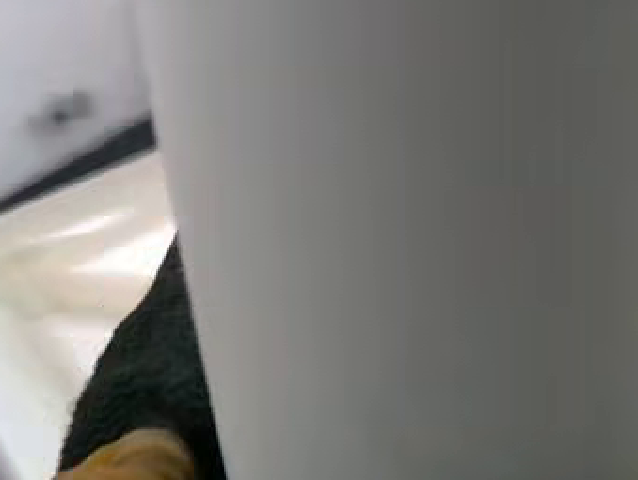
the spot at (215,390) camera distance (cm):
6.3
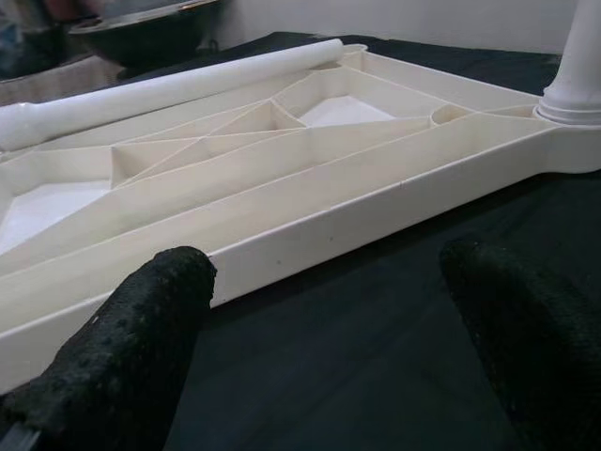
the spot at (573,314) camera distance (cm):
6.2
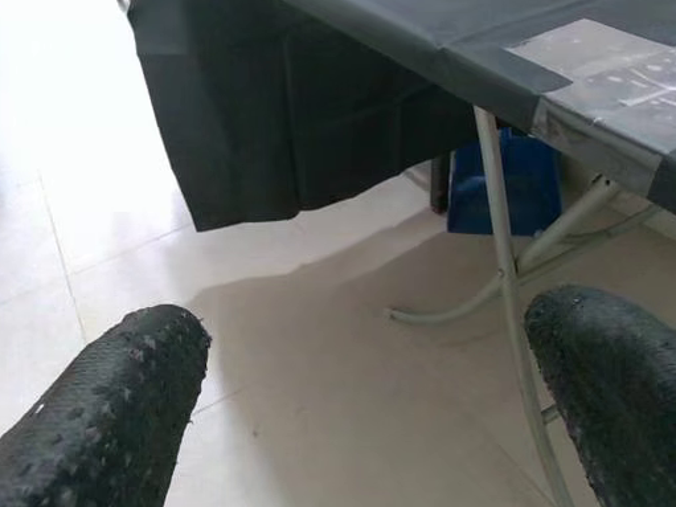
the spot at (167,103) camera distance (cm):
76.3
